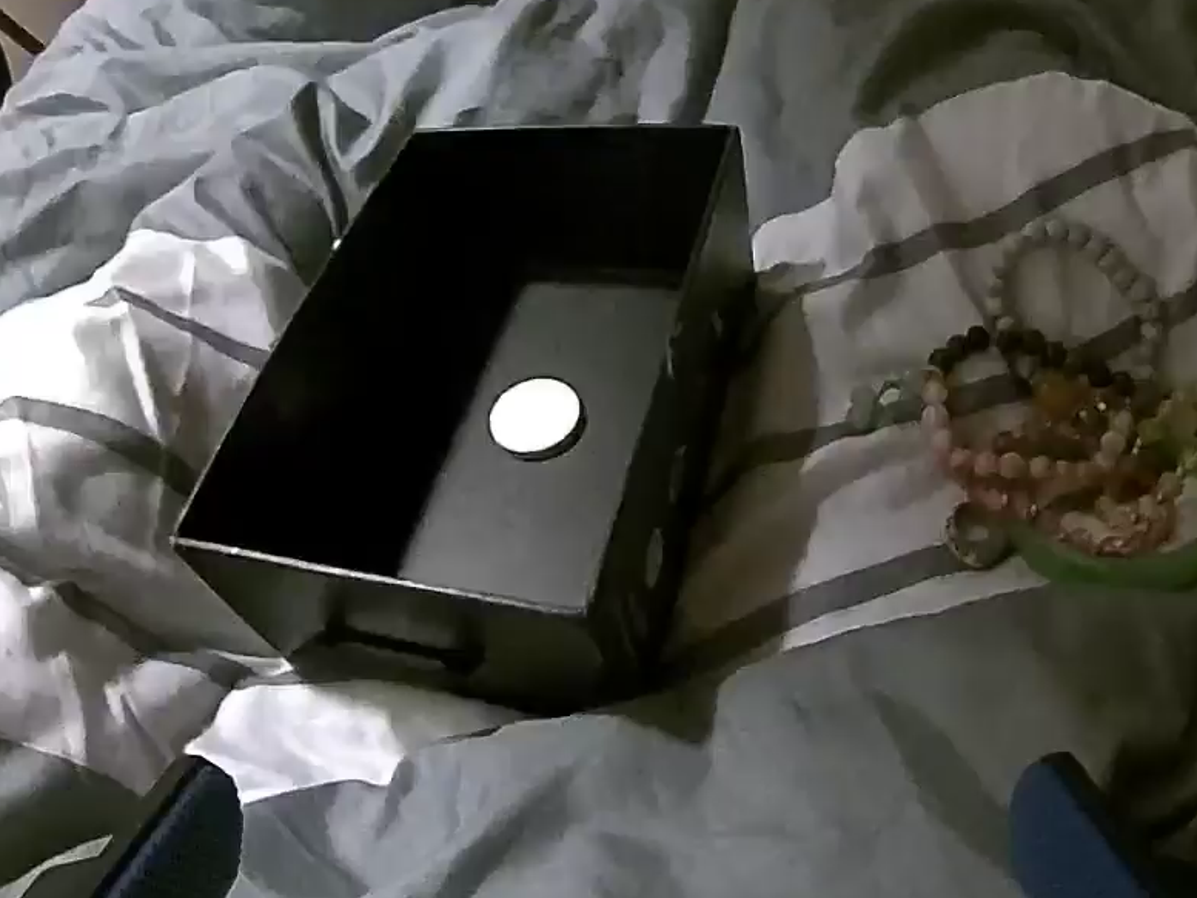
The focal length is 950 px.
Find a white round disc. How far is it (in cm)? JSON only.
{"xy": [538, 416], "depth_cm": 30.8}
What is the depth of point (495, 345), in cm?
33.6
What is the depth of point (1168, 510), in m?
0.25
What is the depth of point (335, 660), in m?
0.26
